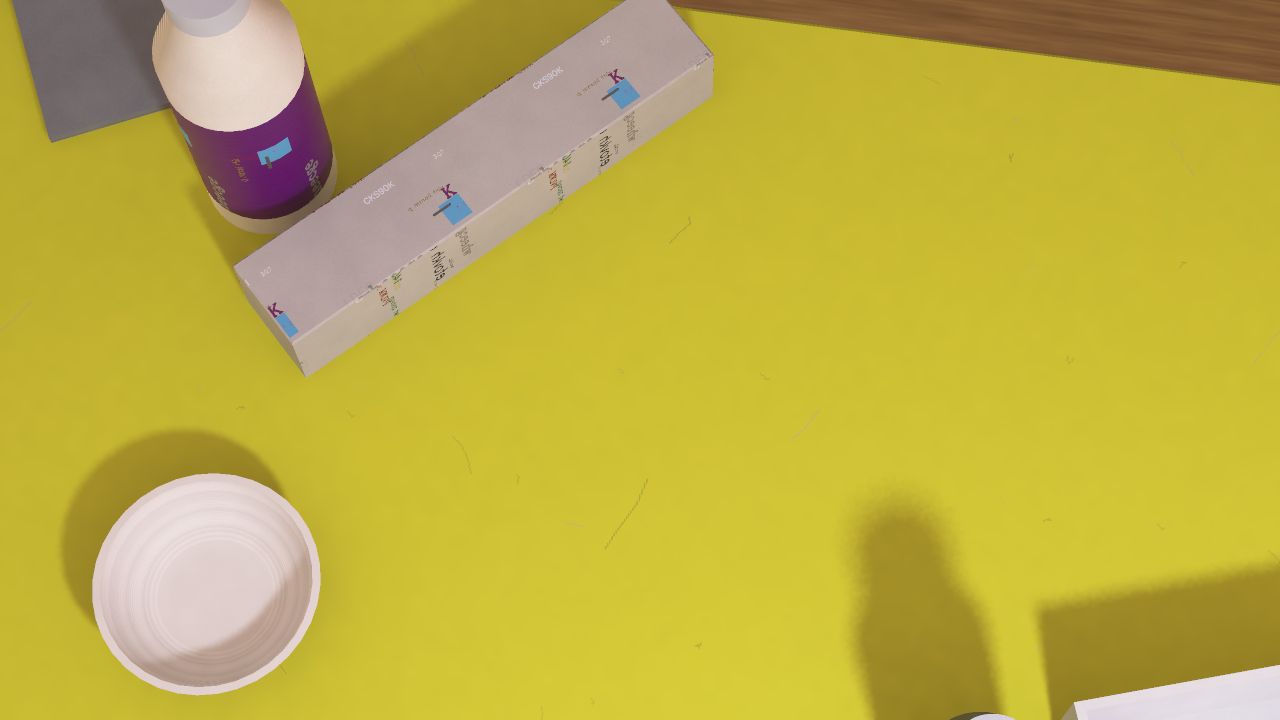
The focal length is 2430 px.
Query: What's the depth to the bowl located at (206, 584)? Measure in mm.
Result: ~912mm
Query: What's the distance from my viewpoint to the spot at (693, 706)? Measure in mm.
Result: ~899mm
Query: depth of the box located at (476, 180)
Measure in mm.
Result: ~931mm
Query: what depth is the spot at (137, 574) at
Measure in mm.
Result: ~910mm
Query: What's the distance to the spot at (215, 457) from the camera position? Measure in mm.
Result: ~934mm
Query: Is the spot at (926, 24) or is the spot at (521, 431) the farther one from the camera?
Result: the spot at (926, 24)
